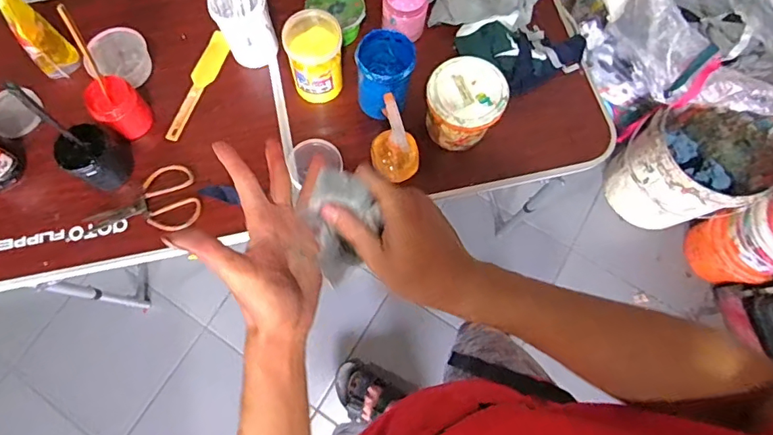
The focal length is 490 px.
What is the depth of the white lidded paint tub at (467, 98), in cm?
85.6
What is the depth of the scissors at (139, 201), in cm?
87.2
